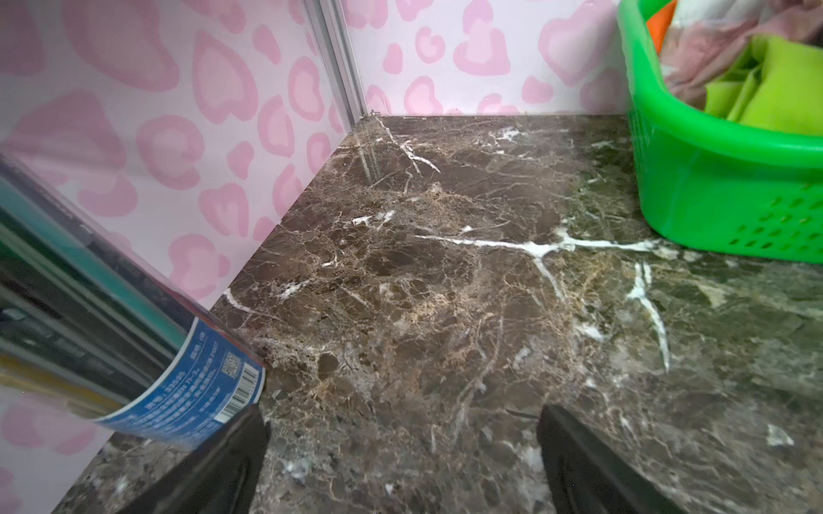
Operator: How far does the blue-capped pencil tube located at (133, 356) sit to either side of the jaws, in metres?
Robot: 0.126 m to the left
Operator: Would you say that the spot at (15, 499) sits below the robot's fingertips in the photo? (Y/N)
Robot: Y
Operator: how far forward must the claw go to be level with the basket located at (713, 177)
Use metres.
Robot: 0.100 m
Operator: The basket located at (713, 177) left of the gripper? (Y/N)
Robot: N
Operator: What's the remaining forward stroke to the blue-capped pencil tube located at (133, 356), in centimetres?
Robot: 3.7 cm
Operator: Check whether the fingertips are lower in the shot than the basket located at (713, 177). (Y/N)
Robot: Y
